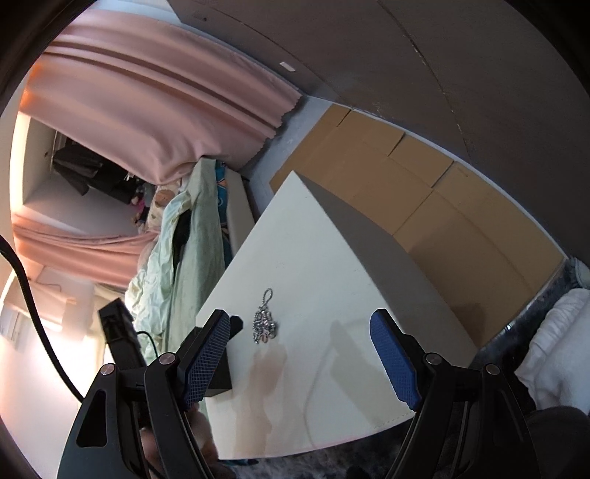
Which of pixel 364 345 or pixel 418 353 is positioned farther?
pixel 364 345

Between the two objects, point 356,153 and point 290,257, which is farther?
point 356,153

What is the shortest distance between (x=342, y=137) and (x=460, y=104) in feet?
2.523

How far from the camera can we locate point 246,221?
46.07 inches

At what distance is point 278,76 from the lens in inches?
49.90

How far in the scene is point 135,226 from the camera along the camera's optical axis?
2110 mm

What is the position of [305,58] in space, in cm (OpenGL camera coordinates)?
(3.1, 83.9, -70.8)

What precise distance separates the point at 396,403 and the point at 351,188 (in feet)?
2.764

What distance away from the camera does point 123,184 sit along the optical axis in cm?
179.2

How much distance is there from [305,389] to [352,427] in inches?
2.85

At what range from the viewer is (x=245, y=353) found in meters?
0.327

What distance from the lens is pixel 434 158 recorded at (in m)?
0.608

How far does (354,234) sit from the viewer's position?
0.275 meters

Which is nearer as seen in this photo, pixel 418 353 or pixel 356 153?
pixel 418 353

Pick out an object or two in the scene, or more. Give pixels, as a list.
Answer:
- box (221,368)
- necklace (264,320)

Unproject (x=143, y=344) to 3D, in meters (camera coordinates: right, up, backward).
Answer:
(-0.833, -0.486, -0.946)

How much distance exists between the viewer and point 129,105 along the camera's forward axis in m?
0.986

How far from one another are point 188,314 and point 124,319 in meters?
0.502
